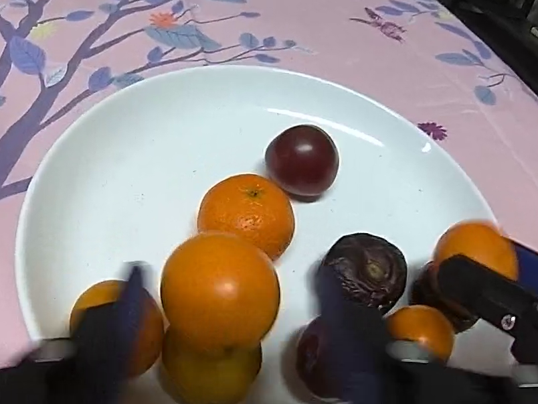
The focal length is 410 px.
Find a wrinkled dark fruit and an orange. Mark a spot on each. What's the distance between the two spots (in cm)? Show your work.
Wrinkled dark fruit: at (371, 266), depth ~ 18.3 cm
Orange: at (248, 206), depth ~ 18.0 cm
Offset in the image plane ~ 6.6 cm
Depth offset = 18.3 - 18.0 = 0.3 cm
Straight-line distance = sqrt(offset in the image plane**2 + depth offset**2) = sqrt(6.6**2 + 0.3**2) = 6.6 cm
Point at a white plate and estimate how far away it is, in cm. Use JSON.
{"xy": [114, 193], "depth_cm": 21.1}
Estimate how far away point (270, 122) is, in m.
0.268
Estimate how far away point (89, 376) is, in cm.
7.2
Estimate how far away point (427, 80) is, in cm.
37.1
